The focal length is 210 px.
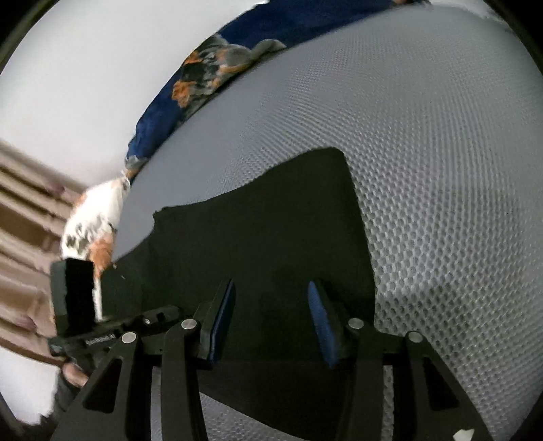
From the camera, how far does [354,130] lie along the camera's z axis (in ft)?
0.53

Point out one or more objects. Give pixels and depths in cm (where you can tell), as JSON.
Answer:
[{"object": "blue patterned blanket", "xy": [204, 78], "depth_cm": 36.3}, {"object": "pants", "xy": [258, 237], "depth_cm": 17.5}, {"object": "white wall", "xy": [85, 68]}]

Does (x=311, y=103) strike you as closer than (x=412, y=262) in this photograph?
No

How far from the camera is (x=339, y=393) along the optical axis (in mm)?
92

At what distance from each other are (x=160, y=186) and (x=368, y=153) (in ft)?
1.32

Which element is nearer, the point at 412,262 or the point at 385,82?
the point at 412,262

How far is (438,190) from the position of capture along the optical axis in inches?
4.19

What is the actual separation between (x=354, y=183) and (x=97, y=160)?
1.01 meters

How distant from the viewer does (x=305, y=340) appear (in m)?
0.12

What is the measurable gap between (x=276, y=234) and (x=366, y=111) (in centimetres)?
14.4

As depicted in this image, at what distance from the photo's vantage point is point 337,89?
190 millimetres

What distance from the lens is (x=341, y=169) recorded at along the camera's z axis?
0.503 ft

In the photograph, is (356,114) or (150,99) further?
(150,99)

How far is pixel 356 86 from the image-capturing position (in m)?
0.17

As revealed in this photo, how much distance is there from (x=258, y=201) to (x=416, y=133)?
5.98 inches

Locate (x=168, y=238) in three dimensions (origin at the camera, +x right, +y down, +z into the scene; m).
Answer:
(-0.138, 0.013, 0.262)

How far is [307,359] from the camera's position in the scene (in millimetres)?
113

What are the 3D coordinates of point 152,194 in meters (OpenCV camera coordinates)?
(-0.267, -0.079, 0.417)
